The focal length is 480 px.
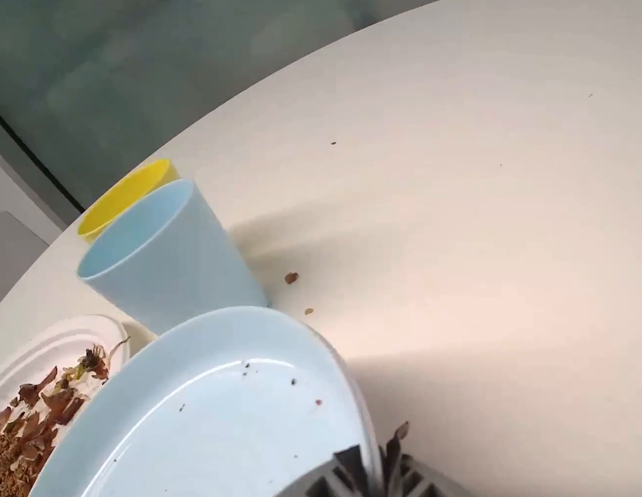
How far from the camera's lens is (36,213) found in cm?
129.8

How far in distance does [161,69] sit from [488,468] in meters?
1.038

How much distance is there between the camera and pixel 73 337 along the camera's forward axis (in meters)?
0.374

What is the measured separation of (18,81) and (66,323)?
3.232 ft

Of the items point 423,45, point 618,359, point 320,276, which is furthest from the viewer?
point 423,45

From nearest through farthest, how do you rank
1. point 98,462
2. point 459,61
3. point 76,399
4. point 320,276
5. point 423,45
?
point 98,462 < point 320,276 < point 76,399 < point 459,61 < point 423,45

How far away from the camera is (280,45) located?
91.2 cm

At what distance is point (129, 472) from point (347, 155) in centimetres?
29.0

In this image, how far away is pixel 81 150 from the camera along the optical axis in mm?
1217

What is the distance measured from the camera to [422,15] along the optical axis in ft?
2.136

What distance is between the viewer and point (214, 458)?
0.607 ft

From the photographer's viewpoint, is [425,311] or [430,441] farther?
[425,311]

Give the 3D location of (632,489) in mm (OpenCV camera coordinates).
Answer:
(91, 69, 117)

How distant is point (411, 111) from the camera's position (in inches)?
16.28

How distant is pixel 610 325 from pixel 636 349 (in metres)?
0.015

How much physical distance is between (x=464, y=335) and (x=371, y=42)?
0.566 metres

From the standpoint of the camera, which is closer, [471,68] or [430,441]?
[430,441]

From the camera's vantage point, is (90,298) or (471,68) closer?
(471,68)

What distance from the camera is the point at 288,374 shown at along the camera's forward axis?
18.2cm

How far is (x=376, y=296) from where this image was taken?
248 millimetres

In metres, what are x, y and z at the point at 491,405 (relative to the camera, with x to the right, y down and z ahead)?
(0.062, 0.056, 0.165)

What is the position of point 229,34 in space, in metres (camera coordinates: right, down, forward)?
(-0.170, -0.396, 0.920)

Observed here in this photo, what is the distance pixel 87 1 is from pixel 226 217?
0.762m
